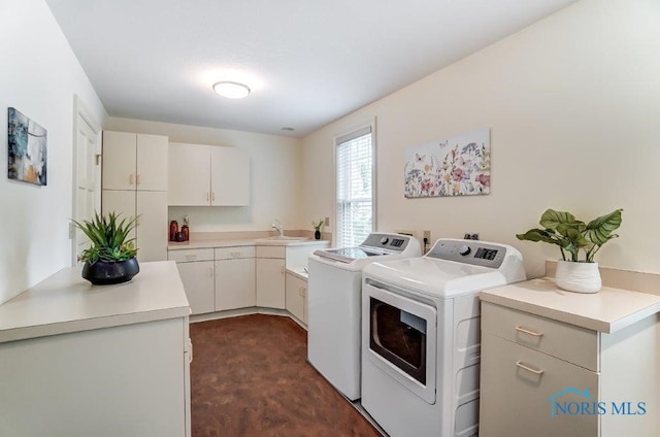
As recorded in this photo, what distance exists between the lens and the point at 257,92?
9.54 feet

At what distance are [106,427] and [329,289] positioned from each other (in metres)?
1.49

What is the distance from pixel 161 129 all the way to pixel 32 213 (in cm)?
266

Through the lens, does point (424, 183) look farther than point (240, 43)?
Yes

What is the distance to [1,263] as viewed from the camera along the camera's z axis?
124 cm

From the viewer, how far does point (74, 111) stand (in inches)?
86.4

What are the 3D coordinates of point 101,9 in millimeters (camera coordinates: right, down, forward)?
(-1229, -1124, 1724)

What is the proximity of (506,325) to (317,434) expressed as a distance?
1.24 meters

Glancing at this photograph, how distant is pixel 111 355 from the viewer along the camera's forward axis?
1.08 metres

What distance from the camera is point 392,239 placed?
2648 mm

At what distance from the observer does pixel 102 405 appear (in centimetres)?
107

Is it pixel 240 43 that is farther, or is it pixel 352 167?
pixel 352 167

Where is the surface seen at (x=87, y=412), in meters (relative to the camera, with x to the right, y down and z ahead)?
(-0.80, 0.64, 1.05)

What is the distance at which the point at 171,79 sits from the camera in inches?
103

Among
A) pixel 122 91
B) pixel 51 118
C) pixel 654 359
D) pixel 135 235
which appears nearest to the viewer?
pixel 654 359

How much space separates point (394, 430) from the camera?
178cm

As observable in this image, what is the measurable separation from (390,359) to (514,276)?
2.69 feet

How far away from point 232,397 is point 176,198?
245 centimetres

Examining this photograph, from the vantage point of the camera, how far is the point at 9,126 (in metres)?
1.31

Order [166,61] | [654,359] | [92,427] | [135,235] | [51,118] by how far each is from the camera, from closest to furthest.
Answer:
[92,427] < [654,359] < [51,118] < [166,61] < [135,235]

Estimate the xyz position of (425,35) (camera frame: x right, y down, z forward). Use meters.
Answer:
(0.58, -1.12, 1.95)

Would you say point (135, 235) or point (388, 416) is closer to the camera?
point (388, 416)

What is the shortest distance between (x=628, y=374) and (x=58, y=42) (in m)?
3.28
